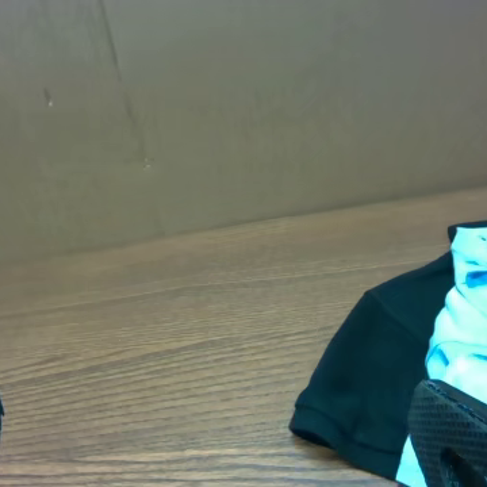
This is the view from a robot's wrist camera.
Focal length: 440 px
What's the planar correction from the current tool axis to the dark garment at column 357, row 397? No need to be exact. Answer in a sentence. Move the gripper 11 centimeters right and 15 centimeters down.
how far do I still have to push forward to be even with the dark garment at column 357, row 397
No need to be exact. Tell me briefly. Close to 16 centimeters.
